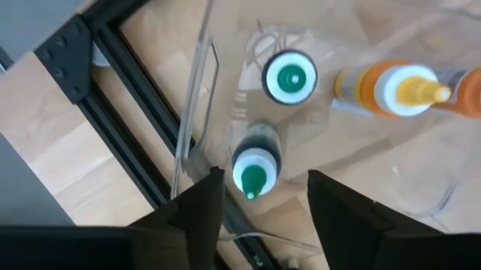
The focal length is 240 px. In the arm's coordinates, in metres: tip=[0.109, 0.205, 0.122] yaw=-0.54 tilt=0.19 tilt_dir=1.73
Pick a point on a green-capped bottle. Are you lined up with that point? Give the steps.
Green-capped bottle: pixel (255, 166)
Spot straight below the gripper: (267, 161)
Error right in the picture ≈ -0.007 m
Error up in the picture ≈ -0.003 m
Picture right, in the arm's axes = (cos(yaw), sin(yaw)) = (cos(-0.54), sin(-0.54)) = (0.858, -0.514)
Picture up, in the arm's axes = (-sin(yaw), cos(yaw)) = (0.514, 0.858)
Move = error right × picture right + error up × picture up = -0.007 × (0.858, -0.514) + (-0.003) × (0.514, 0.858) = (-0.008, 0.001) m
Target = tip + move = (0.109, 0.205) + (-0.008, 0.001) = (0.101, 0.206) m
Distance to move = √((-0.008)² + 0.001²) = 0.008 m
Lined up (within 0.02 m)? 0.008 < 0.02, so yes
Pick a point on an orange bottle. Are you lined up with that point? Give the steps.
Orange bottle: pixel (391, 90)
Spot straight below the gripper: (267, 161)
Error right in the picture ≈ 0.066 m
Error up in the picture ≈ 0.038 m
Picture right, in the arm's axes = (cos(yaw), sin(yaw)) = (cos(-0.54), sin(-0.54)) = (0.858, -0.514)
Picture up, in the arm's axes = (-sin(yaw), cos(yaw)) = (0.514, 0.858)
Move = error right × picture right + error up × picture up = 0.066 × (0.858, -0.514) + 0.038 × (0.514, 0.858) = (0.076, -0.001) m
Target = tip + move = (0.109, 0.205) + (0.076, -0.001) = (0.185, 0.204) m
Distance to move = √(0.076² + (-0.001)²) = 0.076 m
Lined up (within 0.02 m)? 0.076 ≥ 0.02, so no
